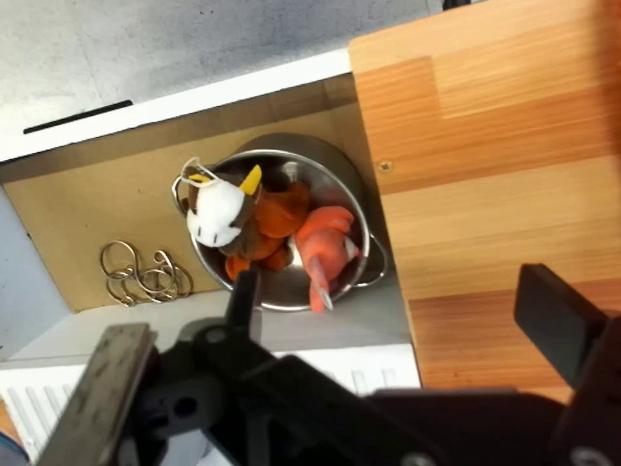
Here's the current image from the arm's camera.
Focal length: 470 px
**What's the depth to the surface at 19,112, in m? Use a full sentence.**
The camera sees the surface at 19,112 at a depth of 0.956 m.

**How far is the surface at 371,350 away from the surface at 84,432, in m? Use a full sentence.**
From the surface at 371,350 to the surface at 84,432 it is 0.212 m.

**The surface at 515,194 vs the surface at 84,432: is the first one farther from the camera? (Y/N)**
Y

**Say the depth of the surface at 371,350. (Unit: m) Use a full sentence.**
The surface at 371,350 sits 0.278 m from the camera.

